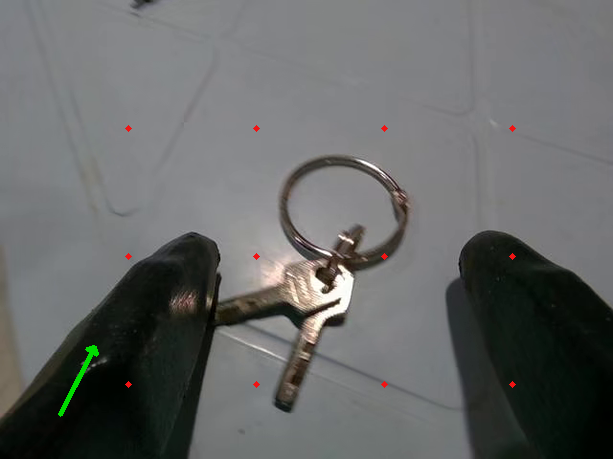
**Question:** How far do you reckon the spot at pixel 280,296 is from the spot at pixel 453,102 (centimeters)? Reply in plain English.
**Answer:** Around 11.1 cm, point to point.

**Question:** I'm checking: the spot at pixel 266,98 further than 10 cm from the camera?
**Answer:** yes

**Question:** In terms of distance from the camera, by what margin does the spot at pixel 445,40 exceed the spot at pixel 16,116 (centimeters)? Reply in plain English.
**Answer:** Around 4.7 cm deeper.

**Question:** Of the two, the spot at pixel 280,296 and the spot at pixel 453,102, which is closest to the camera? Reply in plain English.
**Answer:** It looks like the spot at pixel 280,296 is nearer.

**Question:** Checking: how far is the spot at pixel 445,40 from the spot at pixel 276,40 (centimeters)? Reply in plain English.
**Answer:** Somewhere around 8.0 cm.

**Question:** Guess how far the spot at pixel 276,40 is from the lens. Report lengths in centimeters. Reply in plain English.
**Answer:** 17.0 cm.

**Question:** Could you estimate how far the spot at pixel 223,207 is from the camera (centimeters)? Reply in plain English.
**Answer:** The camera is 12.3 cm from the spot at pixel 223,207.

